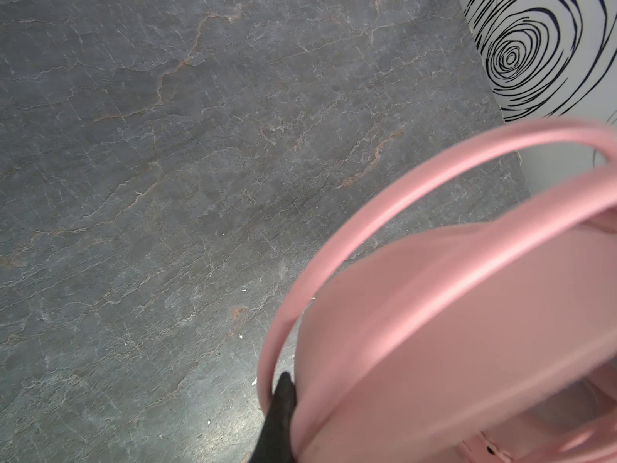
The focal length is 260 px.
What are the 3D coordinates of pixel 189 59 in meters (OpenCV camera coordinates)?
(-0.161, -0.216, 0.345)

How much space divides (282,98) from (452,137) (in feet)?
1.097

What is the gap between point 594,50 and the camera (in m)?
0.473

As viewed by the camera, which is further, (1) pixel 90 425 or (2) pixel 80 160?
(2) pixel 80 160

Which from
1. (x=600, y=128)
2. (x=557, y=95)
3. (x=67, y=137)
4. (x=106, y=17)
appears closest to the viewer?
(x=600, y=128)

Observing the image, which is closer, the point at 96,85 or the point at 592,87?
the point at 96,85

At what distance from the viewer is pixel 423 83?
0.496 m

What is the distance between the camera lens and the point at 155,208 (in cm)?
30.5

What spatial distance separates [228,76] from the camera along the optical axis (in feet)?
1.185

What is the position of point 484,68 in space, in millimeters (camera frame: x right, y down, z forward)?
(374, -325, 566)

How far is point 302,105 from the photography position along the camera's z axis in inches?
15.63

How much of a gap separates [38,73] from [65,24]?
6.7 centimetres

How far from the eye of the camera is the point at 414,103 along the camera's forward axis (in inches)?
18.89

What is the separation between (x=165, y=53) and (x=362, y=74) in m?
0.303

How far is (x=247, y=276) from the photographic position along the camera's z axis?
1.088ft

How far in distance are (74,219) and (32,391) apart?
0.538 ft

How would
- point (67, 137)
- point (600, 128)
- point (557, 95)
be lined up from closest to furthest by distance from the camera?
point (600, 128) → point (67, 137) → point (557, 95)

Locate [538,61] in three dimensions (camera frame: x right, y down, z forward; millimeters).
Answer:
(462, -319, 538)

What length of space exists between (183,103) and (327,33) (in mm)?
266

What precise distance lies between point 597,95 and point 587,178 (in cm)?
67.9

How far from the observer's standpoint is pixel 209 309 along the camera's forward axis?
31.0cm

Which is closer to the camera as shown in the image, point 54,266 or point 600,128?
point 600,128

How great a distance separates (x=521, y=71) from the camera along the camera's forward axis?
565 mm
